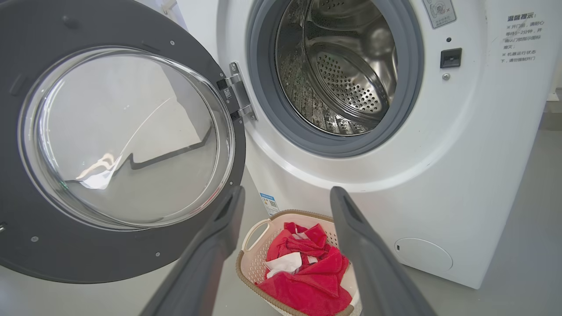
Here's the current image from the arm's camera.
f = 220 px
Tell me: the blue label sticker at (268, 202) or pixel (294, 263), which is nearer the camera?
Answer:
Pixel (294, 263) is closer.
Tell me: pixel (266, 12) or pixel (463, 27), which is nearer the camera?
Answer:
Pixel (463, 27) is closer.
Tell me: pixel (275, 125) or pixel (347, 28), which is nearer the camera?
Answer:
Pixel (275, 125) is closer.
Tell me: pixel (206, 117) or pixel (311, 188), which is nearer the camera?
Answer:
Pixel (206, 117) is closer.
